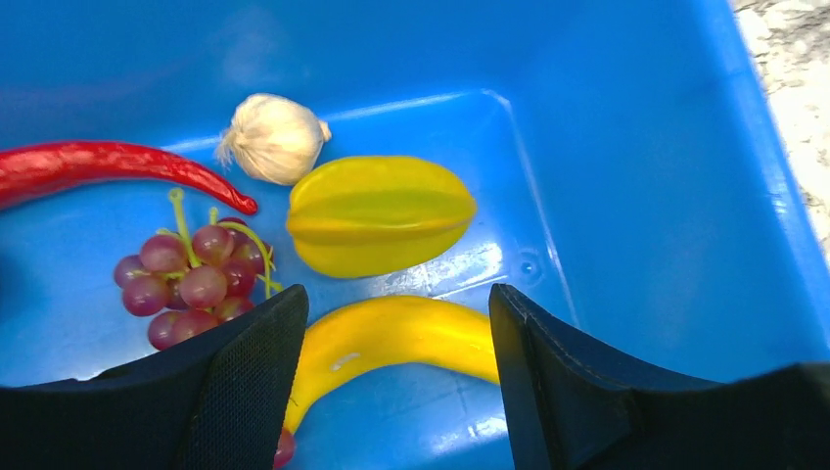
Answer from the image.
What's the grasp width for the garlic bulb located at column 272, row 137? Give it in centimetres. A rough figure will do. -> roughly 5 centimetres
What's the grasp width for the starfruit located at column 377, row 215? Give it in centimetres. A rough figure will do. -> roughly 6 centimetres
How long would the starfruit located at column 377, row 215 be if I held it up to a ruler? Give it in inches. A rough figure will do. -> Roughly 4 inches.
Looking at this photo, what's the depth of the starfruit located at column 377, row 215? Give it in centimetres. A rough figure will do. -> Looks like 20 centimetres.
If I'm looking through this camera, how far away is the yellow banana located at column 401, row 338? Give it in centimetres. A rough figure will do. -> Approximately 21 centimetres.
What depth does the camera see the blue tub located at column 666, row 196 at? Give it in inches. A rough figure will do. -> It's roughly 8 inches from the lens.
